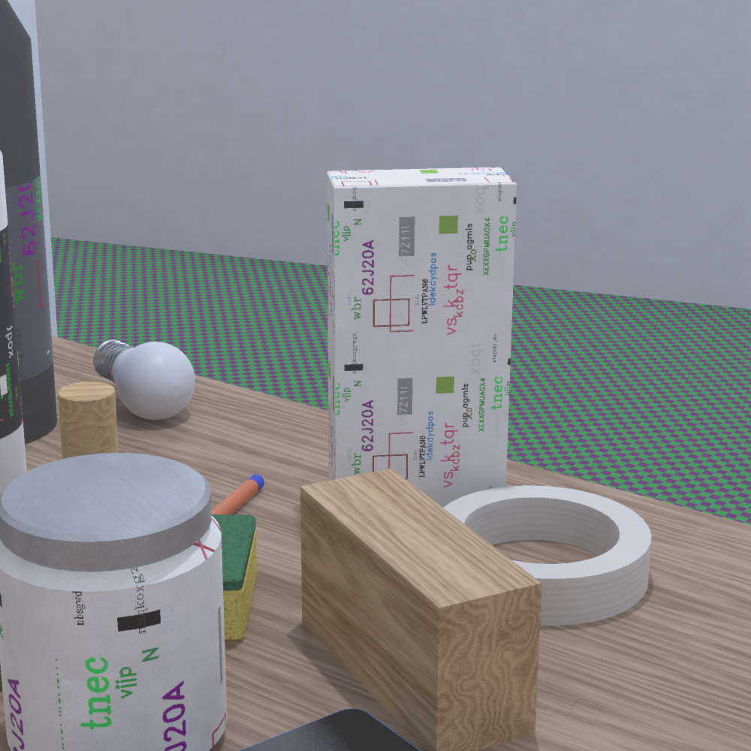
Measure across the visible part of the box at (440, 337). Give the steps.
True size ≈ 9.3 cm
Edges: (328, 338), (511, 337)
Apparent size = √((511 - 328)² + (338 - 337)²) = 183 px
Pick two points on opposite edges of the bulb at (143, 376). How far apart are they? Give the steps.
True size ≈ 4.5 cm
Edges: (141, 416), (145, 343)
Apparent size = √((145 - 141)² + (416 - 343)²) = 73 px
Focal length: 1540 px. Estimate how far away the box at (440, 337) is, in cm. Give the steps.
Depth = focal length · true size / apparent size = 1540 · 9.3 / 183 = 78.3 cm
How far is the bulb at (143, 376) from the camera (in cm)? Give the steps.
Depth = focal length · true size / apparent size = 1540 · 4.5 / 73 = 94.9 cm
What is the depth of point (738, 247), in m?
3.397
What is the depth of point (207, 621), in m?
0.586
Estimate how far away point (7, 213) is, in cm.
87.0
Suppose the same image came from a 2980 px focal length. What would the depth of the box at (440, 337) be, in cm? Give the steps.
Depth = focal length · true size / apparent size = 2980 · 9.3 / 183 = 151.4 cm
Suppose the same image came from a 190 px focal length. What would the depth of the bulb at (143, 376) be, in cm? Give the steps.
Depth = focal length · true size / apparent size = 190 · 4.5 / 73 = 11.7 cm
